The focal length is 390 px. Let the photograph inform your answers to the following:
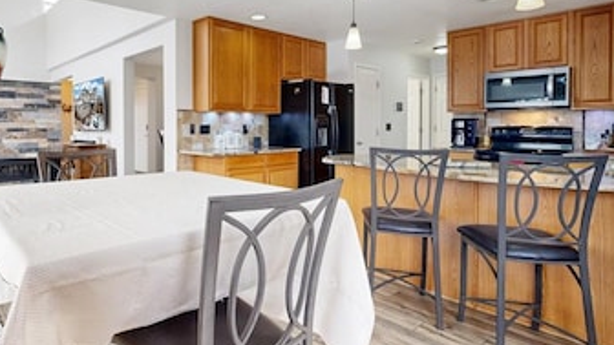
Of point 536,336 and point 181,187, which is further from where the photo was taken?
point 536,336

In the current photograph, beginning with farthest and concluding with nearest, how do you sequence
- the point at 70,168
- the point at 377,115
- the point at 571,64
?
the point at 377,115 > the point at 571,64 > the point at 70,168

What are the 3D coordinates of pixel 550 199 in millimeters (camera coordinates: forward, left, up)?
(2442, -1222, -111)

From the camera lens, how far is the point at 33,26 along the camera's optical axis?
5.76 metres

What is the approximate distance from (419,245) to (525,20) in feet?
10.3

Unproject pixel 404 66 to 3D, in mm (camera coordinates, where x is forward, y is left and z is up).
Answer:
(6792, -1474, 1812)

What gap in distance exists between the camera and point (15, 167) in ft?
7.53

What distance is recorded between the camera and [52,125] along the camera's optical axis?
2451 mm

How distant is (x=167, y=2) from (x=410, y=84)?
4.77 meters

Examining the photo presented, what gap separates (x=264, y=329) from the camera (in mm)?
1211

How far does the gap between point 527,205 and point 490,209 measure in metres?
0.18

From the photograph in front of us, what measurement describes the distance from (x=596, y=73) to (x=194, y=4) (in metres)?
3.95

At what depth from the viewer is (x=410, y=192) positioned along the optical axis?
2.91 m

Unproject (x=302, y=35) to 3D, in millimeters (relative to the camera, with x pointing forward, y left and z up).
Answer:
(5050, 134, 1828)

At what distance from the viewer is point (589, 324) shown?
6.81ft

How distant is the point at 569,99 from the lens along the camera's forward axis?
449cm

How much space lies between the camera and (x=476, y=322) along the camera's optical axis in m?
2.56

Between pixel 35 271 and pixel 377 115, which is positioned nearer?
pixel 35 271

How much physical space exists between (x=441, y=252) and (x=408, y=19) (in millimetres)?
2747

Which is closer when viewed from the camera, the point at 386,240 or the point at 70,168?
the point at 70,168

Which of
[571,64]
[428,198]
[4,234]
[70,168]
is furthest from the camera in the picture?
[571,64]

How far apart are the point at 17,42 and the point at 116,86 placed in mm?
2358

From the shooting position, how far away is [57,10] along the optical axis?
18.5 ft
